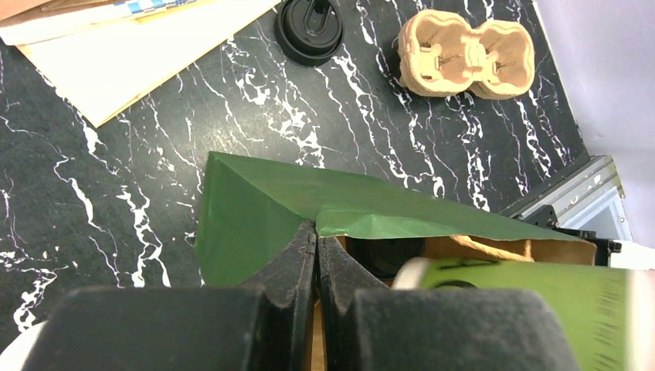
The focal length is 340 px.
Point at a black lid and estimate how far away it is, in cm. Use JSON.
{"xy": [307, 19], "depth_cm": 41.1}
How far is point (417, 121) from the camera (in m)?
0.498
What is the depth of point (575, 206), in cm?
61.5
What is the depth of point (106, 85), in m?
0.356
